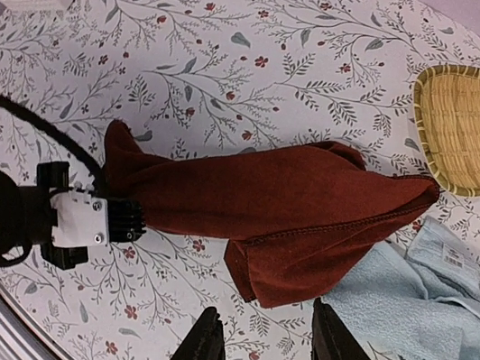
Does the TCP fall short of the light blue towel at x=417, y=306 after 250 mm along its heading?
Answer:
Nope.
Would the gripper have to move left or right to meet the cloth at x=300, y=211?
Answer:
Right.
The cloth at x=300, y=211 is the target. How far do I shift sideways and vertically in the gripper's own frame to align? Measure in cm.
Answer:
Right 3.8 cm / down 8.9 cm.
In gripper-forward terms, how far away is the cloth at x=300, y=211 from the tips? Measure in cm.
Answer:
19.6 cm.
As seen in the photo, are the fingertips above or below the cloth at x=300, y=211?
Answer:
Below.
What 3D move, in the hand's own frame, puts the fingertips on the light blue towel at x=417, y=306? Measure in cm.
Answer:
Right 14.8 cm / down 14.5 cm / forward 10.4 cm.
